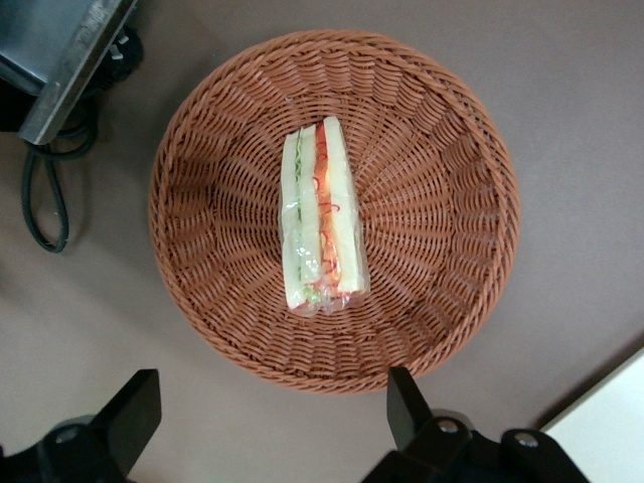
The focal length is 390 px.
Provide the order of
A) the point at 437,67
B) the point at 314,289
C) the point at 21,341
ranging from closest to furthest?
the point at 314,289 → the point at 437,67 → the point at 21,341

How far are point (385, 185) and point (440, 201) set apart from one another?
1.91 inches

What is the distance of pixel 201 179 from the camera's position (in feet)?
1.116

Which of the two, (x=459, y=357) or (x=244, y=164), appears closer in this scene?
(x=244, y=164)

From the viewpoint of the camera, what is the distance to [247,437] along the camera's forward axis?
44.0cm

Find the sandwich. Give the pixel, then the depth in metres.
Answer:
(322, 221), 0.259 metres

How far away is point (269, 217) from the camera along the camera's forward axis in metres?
0.351

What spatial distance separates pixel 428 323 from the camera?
34.0 centimetres

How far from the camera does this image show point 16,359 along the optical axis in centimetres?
44.9

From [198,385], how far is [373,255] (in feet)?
0.814

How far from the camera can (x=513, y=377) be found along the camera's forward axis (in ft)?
1.255

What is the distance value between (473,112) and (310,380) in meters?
0.252

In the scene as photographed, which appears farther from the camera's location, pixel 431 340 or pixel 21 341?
pixel 21 341

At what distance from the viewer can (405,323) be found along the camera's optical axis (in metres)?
0.356

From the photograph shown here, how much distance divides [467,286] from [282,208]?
0.539ft

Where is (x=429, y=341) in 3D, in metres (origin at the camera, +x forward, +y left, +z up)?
(0.330, -0.088, -0.080)

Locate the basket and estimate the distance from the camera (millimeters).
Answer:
[444,171], 323 millimeters

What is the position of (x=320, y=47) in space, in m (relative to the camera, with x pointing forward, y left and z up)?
(0.273, 0.003, 0.140)

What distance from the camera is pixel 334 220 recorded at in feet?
0.846
